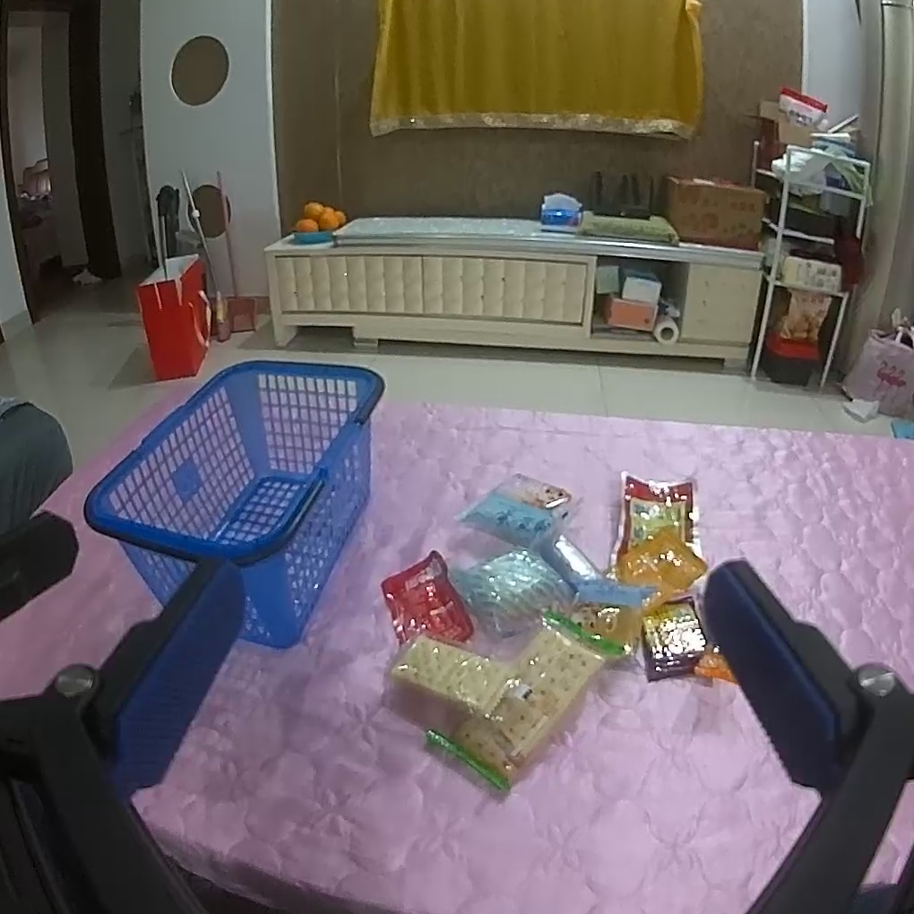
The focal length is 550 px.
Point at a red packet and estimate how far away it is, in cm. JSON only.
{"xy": [425, 598], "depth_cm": 42.7}
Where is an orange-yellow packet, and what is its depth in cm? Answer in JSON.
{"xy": [658, 539], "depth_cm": 46.3}
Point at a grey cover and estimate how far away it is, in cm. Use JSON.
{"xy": [13, 461], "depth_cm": 65.7}
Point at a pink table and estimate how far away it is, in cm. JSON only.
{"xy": [832, 557], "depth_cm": 44.8}
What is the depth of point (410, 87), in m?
1.742
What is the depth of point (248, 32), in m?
1.711
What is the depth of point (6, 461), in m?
0.643
